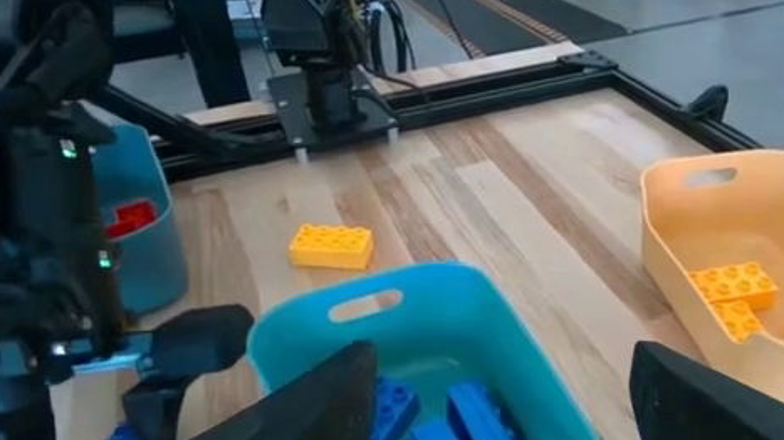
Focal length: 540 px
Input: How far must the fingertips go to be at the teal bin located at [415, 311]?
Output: 24.7 cm
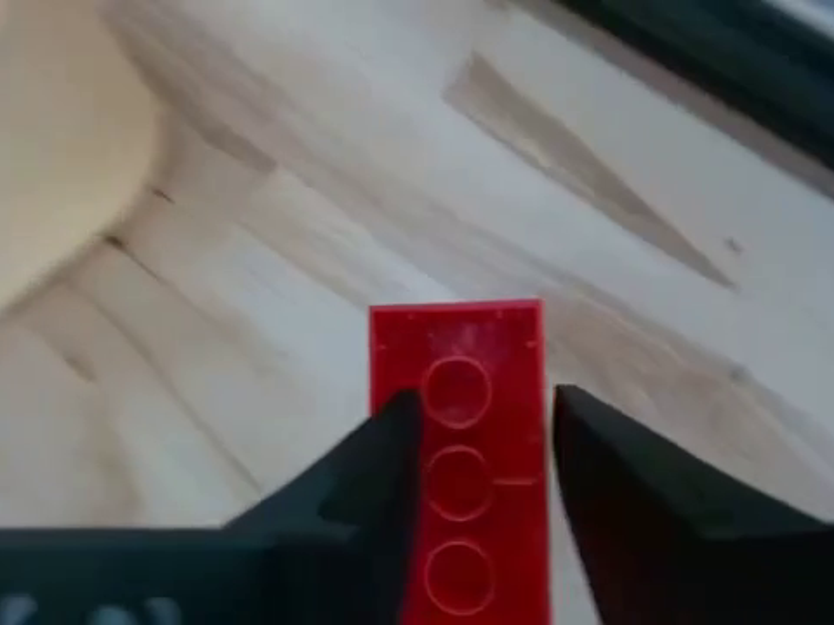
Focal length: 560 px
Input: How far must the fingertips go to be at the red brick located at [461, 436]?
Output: 1.0 cm
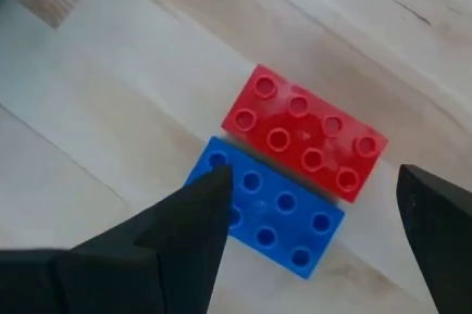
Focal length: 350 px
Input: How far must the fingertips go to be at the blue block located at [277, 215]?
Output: 4.0 cm
